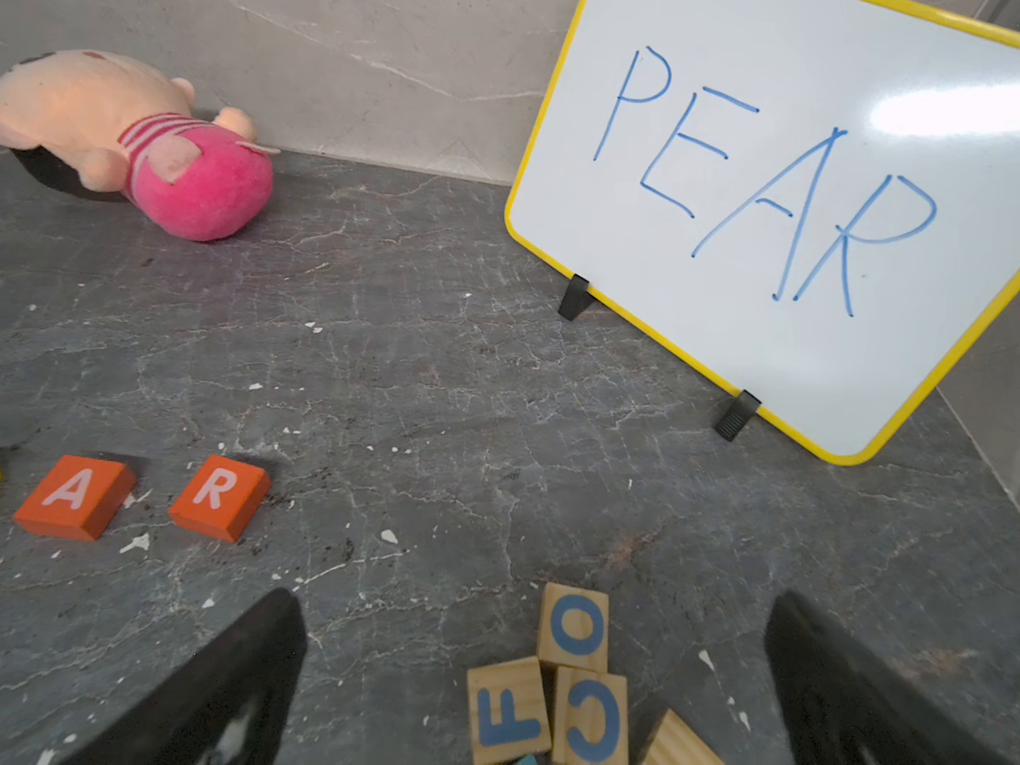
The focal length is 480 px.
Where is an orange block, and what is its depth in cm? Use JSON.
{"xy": [214, 507], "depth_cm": 22.3}
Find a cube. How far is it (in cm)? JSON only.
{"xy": [571, 644], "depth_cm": 20.8}
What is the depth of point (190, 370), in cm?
28.6
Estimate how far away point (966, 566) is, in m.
0.280
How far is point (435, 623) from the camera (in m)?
0.219
